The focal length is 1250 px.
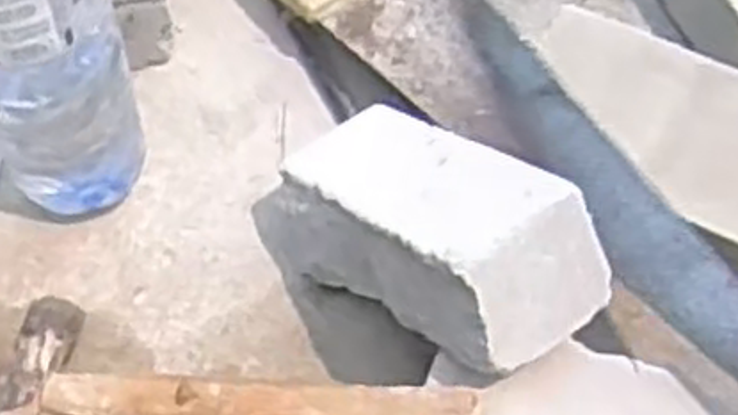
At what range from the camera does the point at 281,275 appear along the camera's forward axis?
0.793 metres

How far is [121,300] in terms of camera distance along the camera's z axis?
0.785 meters

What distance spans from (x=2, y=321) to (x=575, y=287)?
1.180 ft

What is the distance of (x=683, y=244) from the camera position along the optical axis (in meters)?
0.700

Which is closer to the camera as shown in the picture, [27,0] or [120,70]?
[27,0]

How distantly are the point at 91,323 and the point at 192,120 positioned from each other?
167 millimetres

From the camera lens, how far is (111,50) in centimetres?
71.9

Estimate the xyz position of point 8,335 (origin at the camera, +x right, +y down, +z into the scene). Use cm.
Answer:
(-22.4, 7.9, 76.9)

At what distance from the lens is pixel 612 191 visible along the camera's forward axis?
0.721 metres

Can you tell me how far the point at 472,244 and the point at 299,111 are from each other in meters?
0.280

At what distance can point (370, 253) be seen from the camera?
69.4 centimetres

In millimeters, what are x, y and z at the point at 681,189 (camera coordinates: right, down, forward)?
(186, -11, 749)

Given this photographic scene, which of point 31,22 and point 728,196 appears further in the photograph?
point 728,196

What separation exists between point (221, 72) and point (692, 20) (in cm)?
33.9

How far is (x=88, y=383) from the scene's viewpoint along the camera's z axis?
2.310 feet

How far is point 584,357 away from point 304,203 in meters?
0.186

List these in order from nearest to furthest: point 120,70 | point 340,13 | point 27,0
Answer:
point 27,0, point 120,70, point 340,13

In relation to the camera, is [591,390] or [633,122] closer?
[591,390]

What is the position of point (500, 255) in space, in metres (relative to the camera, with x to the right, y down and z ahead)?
(0.063, 0.023, 0.604)

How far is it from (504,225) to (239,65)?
33.4 cm

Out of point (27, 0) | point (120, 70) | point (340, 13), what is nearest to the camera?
point (27, 0)

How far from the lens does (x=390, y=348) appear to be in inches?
29.16

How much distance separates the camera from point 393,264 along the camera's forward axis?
67.2cm
